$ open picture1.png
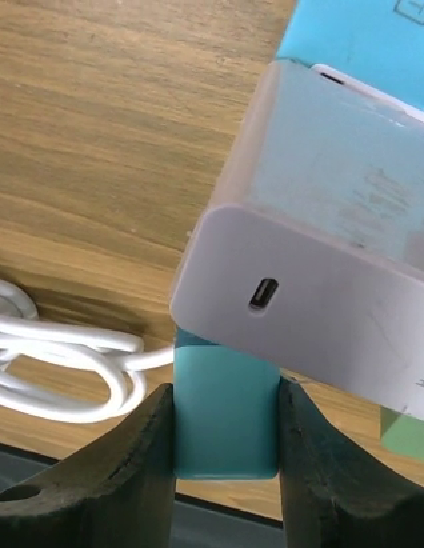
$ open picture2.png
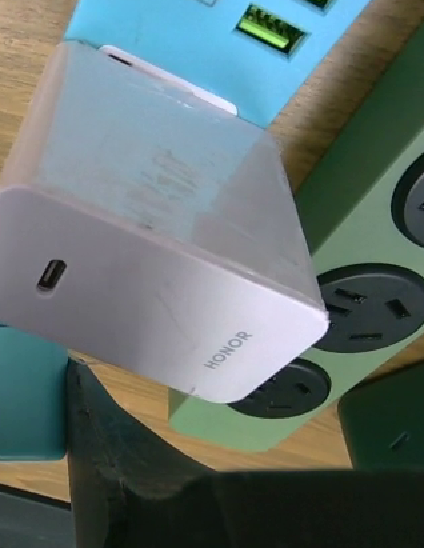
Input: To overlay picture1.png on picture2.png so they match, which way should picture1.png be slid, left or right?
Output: left
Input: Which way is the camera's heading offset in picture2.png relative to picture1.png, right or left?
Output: right
